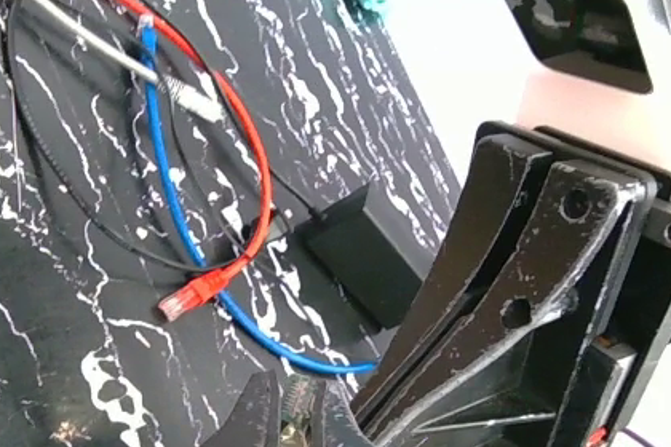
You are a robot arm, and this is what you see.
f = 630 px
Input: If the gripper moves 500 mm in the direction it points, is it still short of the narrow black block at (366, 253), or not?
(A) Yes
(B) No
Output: B
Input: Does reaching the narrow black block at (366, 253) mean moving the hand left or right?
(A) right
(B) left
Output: A
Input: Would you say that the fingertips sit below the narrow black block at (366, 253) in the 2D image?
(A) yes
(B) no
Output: A
